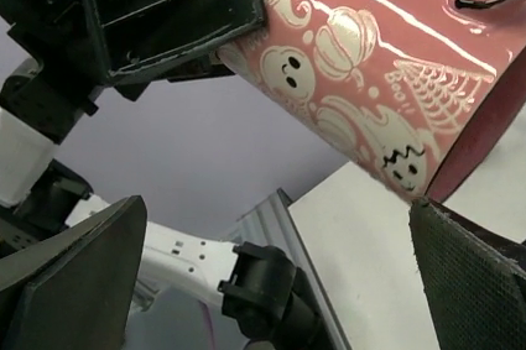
(1) How far do the arm's fingertips sit from the pink mug seen at 406,52? Reply in plain English.
Solution: Close to 6.1 centimetres.
